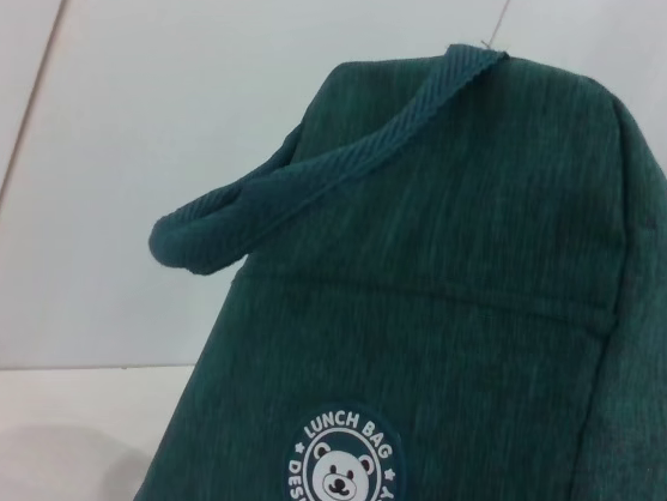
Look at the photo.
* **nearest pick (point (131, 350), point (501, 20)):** Point (131, 350).
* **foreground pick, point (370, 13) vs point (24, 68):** Point (24, 68).
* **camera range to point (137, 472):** 345 millimeters.
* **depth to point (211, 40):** 423 millimeters.
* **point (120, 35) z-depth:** 381 millimeters.
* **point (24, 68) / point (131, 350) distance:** 197 millimeters.
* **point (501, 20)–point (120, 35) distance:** 366 millimeters.
